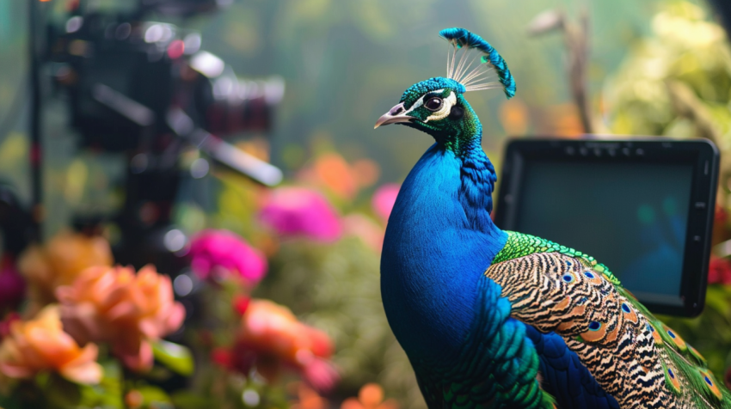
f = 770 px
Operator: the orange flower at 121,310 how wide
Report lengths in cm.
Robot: Measured across, the orange flower at 121,310 comes to 9.0 centimetres.
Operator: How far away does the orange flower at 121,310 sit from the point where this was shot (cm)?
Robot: The camera is separated from the orange flower at 121,310 by 79.4 centimetres.
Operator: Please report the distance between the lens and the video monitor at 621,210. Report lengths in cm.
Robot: The z-distance from the camera to the video monitor at 621,210 is 73.6 centimetres.
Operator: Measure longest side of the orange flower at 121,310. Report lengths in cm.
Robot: The length of the orange flower at 121,310 is about 13.3 centimetres.
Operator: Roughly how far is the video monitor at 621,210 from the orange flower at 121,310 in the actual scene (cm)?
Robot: The distance of the video monitor at 621,210 from the orange flower at 121,310 is about 50.7 centimetres.
